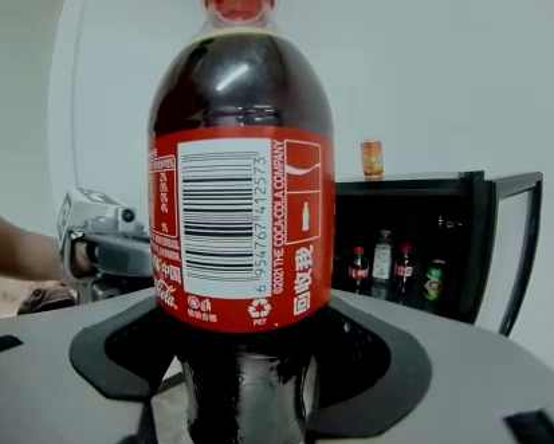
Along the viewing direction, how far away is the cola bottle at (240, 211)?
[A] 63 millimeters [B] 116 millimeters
A

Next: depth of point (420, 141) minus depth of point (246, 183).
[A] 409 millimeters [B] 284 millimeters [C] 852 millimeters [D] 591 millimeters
D

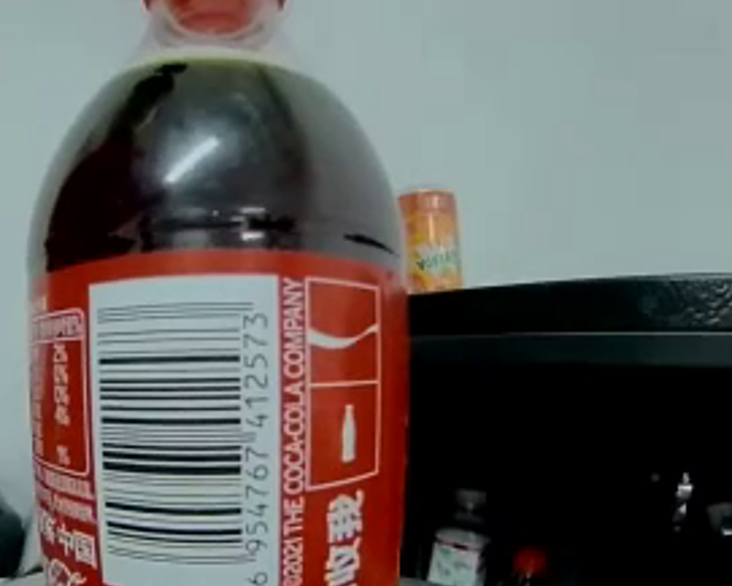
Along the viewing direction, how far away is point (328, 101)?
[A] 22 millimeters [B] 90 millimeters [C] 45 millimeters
B

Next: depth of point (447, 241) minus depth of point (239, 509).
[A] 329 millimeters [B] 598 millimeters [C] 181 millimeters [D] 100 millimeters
A

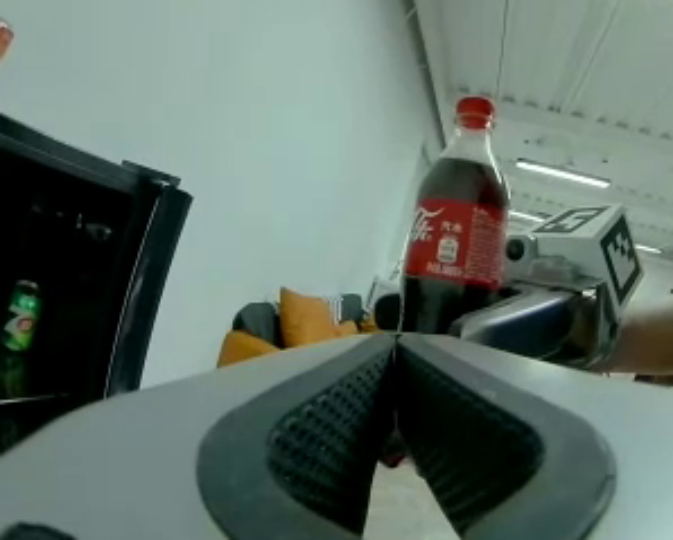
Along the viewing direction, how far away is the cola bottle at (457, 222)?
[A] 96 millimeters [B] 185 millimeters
B

